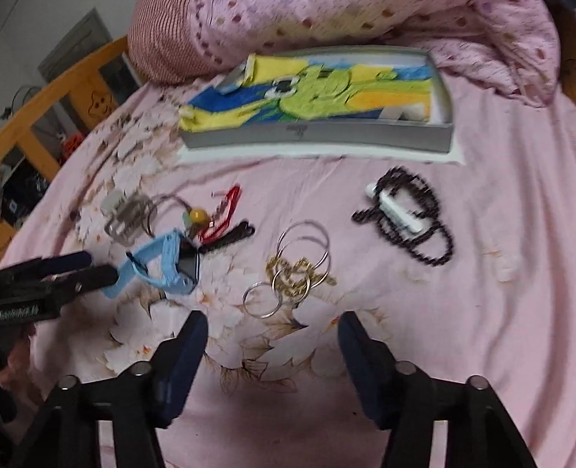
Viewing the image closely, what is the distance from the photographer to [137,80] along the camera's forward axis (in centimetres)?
126.3

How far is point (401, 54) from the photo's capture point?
34.7 centimetres

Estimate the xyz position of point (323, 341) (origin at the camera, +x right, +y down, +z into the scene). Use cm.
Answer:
(2.4, 7.0, 16.3)

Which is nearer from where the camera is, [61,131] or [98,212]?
[98,212]

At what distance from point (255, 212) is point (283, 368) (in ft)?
0.477

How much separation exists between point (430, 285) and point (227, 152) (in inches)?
10.88

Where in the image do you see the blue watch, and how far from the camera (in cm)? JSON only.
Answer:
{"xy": [164, 267], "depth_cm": 20.1}

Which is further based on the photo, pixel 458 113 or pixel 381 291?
pixel 458 113

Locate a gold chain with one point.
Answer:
(295, 271)

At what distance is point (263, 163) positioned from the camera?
11.56 inches

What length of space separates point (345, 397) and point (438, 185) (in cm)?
19.5

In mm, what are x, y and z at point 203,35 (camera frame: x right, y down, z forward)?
(-165, -412, 416)

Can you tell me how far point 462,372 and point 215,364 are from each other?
0.551ft

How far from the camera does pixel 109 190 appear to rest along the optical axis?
0.358m

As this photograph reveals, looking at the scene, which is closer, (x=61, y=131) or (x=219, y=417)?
(x=219, y=417)

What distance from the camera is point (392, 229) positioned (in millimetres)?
203

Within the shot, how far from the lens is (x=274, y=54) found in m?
0.428

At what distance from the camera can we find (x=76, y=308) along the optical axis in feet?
0.744

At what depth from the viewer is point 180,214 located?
0.276m
